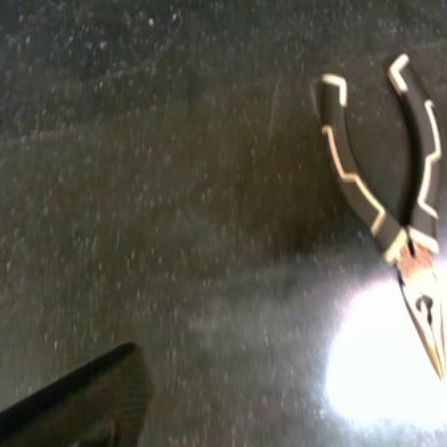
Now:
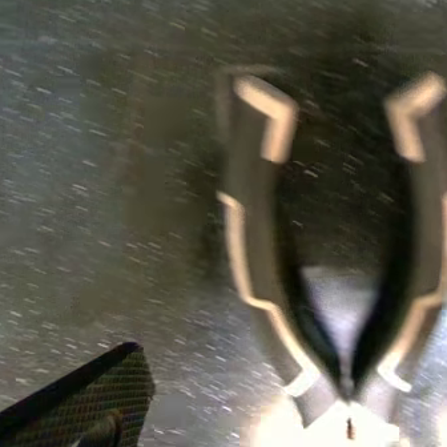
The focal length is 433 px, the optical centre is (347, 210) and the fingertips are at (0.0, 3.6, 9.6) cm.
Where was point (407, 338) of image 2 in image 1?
[427, 179]
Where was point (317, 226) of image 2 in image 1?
[369, 146]
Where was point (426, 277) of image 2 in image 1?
[427, 146]
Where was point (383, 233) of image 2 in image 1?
[403, 142]
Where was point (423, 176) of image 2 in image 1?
[411, 98]
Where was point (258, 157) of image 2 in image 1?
[337, 104]
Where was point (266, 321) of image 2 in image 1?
[354, 185]
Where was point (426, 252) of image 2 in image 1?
[423, 133]
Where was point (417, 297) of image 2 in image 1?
[425, 156]
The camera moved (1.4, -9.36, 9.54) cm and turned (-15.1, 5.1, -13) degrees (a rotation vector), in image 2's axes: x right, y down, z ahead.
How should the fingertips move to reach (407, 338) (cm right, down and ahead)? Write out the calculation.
Match in image 1: (427, 179)
Lens distortion: small
Without the rotation = (427, 179) rotated by (15.1, -5.1, 13) degrees = (409, 77)
Disparity in y = 77 - 338 = -261 px
Pixels from centre = 77 - 210 = -133 px
Depth = (focal length * move down - pixels from centre * move ahead) / disparity = (433 * (-9.36) - (-133) * 9.54) / (-261) = (-4052.88 - (-1268.82)) / (-261) = -2784.06 / (-261) = 10.7 cm
Right of the camera = (x - centre x) * depth / focal length = (407 - 347) * 10.7 / 433 = 1.5 cm
Down from the camera = (y - centre y) * depth / focal length = (338 - 210) * 10.7 / 433 = 3.2 cm
From the fingertips = (right, down, depth) - fingertips = (1.5, 3.2, 10.7) - (0.0, 3.6, 9.6) = (1.5, -0.4, 1.1) cm
Between the fingers? maybe
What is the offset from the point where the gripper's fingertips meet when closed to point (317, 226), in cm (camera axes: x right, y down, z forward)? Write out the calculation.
Match in image 1: (369, 146)
Lens distortion: small
Without the rotation = (369, 146) rotated by (15.1, -5.1, 13) degrees = (359, 26)
Disparity in y = 26 - 226 = -200 px
Pixels from centre = 26 - 210 = -184 px
Depth = (focal length * move down - pixels from centre * move ahead) / disparity = (433 * (-9.36) - (-184) * 9.54) / (-200) = (-4052.88 - (-1755.36)) / (-200) = -2297.52 / (-200) = 11.5 cm
Right of the camera = (x - centre x) * depth / focal length = (317 - 347) * 11.5 / 433 = -0.8 cm
Down from the camera = (y - centre y) * depth / focal length = (226 - 210) * 11.5 / 433 = 0.4 cm
From the fingertips = (right, down, depth) - fingertips = (-0.8, 0.4, 11.5) - (0.0, 3.6, 9.6) = (-0.8, -3.2, 1.9) cm
Between the fingers? no
